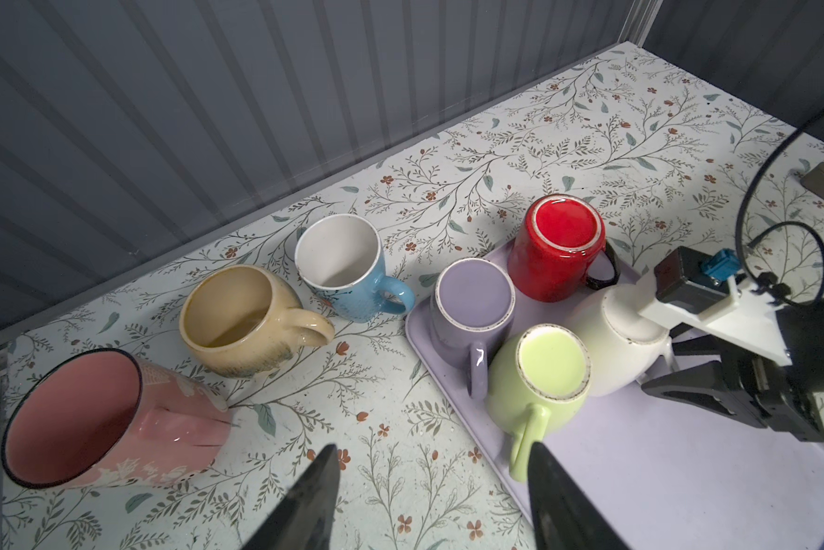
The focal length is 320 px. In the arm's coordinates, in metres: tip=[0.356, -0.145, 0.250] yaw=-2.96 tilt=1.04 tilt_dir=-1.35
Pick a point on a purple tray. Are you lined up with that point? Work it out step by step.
Purple tray: pixel (687, 486)
Going straight down, the gripper lands at: (445, 486)
Offset right in the image ~ 0.219 m
Offset up in the image ~ -0.001 m
Image right, in the arm's axes = (cos(yaw), sin(yaw)) = (cos(-2.96), sin(-2.96)) = (-0.984, -0.181)
Image up, in the arm's axes = (-sin(yaw), cos(yaw)) = (0.181, -0.984)
Move = offset right * image right + offset up * image up = 0.219 * (-0.984, -0.181) + (-0.001) * (0.181, -0.984) = (-0.216, -0.039) m
Target = tip + move = (0.356, -0.145) + (-0.216, -0.039) = (0.140, -0.184) m
Distance to move = sqrt((-0.216)**2 + (-0.039)**2) = 0.219 m
Lined up (within 0.02 m)? 0.219 >= 0.02, so no
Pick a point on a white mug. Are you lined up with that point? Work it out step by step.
White mug: pixel (610, 350)
Going straight down, the gripper lands at: (445, 486)
Offset right in the image ~ 0.148 m
Offset up in the image ~ 0.093 m
Image right, in the arm's axes = (cos(yaw), sin(yaw)) = (cos(-2.96), sin(-2.96)) = (-0.984, -0.181)
Image up, in the arm's axes = (-sin(yaw), cos(yaw)) = (0.181, -0.984)
Move = offset right * image right + offset up * image up = 0.148 * (-0.984, -0.181) + 0.093 * (0.181, -0.984) = (-0.129, -0.118) m
Target = tip + move = (0.356, -0.145) + (-0.129, -0.118) = (0.227, -0.263) m
Distance to move = sqrt((-0.129)**2 + (-0.118)**2) = 0.175 m
Lined up (within 0.02 m)? 0.175 >= 0.02, so no
